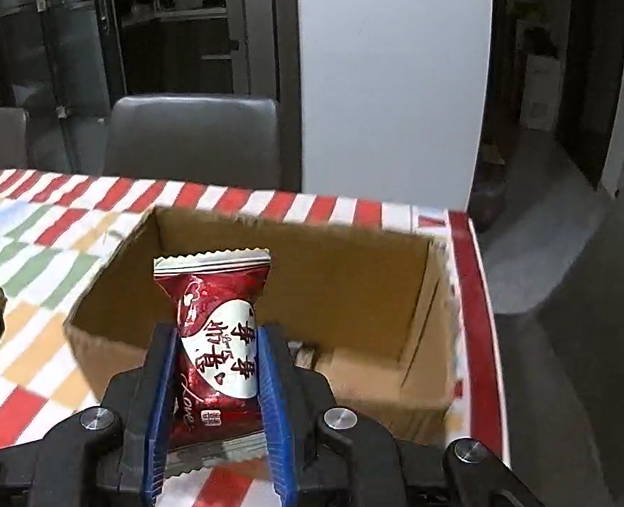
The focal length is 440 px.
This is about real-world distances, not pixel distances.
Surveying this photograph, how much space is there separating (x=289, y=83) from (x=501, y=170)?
114.7cm

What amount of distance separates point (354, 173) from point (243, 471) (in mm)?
1260

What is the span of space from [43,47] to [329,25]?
1.24 metres

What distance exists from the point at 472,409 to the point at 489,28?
1.15m

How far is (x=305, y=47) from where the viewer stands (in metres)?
1.24

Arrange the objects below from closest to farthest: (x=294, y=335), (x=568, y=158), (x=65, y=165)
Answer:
(x=294, y=335) < (x=65, y=165) < (x=568, y=158)

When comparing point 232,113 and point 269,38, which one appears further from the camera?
point 269,38

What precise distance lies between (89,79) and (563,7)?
327.0 cm

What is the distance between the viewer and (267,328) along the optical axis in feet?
0.38

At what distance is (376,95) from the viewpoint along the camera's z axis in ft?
4.26

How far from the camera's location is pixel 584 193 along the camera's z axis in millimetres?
2317

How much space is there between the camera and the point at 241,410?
10.5cm

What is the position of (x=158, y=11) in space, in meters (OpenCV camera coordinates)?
(-1.212, -2.027, 3.098)

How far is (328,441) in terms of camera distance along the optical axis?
80 mm

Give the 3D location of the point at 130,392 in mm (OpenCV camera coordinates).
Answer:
(-37, 31, 85)

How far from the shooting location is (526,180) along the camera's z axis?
2.41 meters

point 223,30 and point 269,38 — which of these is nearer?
point 269,38

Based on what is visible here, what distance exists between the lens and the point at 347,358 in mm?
404

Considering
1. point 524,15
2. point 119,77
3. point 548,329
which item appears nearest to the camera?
point 548,329

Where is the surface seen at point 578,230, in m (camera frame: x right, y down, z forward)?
(1.418, -0.087, 1.994)

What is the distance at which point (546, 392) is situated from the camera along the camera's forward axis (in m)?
0.66

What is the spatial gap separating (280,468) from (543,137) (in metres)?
3.60

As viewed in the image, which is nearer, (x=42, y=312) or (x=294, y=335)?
(x=294, y=335)
